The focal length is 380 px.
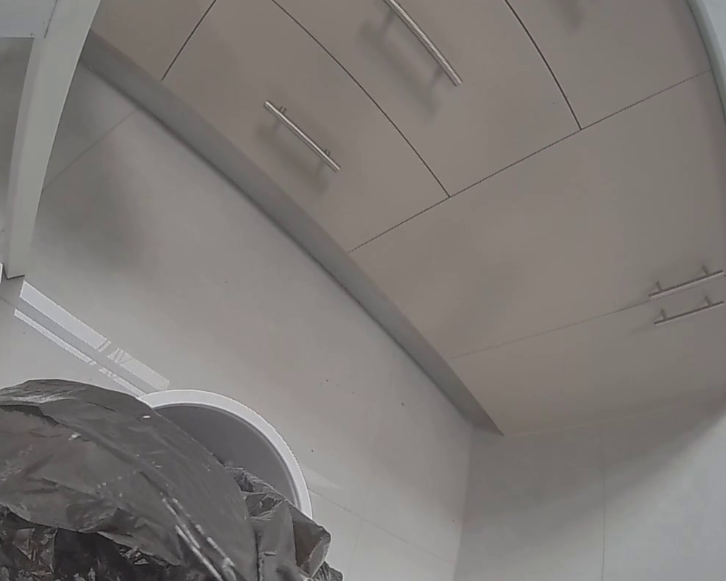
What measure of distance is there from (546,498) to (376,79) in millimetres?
1032

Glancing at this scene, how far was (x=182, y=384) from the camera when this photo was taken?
0.498 m

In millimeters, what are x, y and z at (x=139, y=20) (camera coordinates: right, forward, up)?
(-301, 463, 433)

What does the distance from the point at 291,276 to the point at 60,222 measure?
44.6 centimetres

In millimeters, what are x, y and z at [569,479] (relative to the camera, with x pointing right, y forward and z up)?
(579, 925, -463)

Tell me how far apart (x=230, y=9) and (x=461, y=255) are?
1.761 feet

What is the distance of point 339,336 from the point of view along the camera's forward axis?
2.710 ft

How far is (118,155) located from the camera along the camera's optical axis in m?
0.550

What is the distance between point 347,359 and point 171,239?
0.441m

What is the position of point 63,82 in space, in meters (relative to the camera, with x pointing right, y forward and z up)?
(-0.184, 0.191, 0.152)

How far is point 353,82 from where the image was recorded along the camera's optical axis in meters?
0.531

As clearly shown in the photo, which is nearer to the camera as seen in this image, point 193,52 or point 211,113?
point 193,52

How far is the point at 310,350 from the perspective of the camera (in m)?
0.739

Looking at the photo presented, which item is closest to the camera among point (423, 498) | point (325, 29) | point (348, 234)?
point (325, 29)

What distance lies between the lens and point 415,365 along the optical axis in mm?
1051

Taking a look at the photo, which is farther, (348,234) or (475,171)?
(348,234)

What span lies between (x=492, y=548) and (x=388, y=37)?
1140 mm

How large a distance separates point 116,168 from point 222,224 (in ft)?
0.705

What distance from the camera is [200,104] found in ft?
1.867

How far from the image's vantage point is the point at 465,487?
3.572 ft

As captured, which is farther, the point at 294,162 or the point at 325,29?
the point at 294,162

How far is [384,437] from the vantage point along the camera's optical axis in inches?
32.91

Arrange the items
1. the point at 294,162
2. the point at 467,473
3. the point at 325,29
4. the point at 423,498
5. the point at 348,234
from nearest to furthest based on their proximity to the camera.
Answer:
the point at 325,29
the point at 294,162
the point at 348,234
the point at 423,498
the point at 467,473
